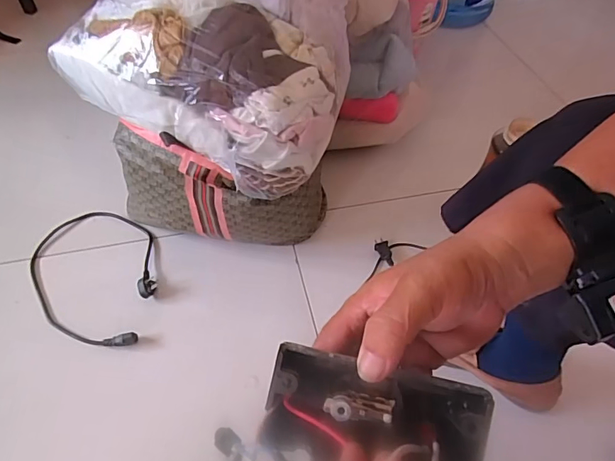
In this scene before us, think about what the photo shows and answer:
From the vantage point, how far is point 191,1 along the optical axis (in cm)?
58.7

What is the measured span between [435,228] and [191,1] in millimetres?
582

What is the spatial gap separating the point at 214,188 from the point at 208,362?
0.279m

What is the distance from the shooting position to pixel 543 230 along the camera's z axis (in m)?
0.282

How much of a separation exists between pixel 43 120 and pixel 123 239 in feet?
1.594

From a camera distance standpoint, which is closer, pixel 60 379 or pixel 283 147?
pixel 283 147

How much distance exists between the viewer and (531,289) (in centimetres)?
29.8

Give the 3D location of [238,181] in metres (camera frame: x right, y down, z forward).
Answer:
(-0.101, -0.072, 0.658)

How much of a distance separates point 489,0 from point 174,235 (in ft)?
3.769

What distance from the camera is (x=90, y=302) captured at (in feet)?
2.523

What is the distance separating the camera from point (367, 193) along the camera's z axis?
941 mm

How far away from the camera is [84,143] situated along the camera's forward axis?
103.7cm

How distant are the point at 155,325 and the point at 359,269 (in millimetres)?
370

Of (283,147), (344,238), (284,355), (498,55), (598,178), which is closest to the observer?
(284,355)

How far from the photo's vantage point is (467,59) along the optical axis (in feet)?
4.510

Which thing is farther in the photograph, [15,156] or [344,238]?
[15,156]

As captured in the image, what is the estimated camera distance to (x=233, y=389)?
0.693 m

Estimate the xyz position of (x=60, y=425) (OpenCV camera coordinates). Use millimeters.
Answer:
(-359, 283, 647)

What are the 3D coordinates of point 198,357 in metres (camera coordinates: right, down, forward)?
(-0.177, 0.206, 0.722)

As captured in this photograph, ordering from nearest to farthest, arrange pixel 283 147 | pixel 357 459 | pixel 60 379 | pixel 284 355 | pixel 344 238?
pixel 357 459
pixel 284 355
pixel 283 147
pixel 60 379
pixel 344 238

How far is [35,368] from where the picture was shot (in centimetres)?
71.1

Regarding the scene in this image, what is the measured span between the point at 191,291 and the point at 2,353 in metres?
0.323
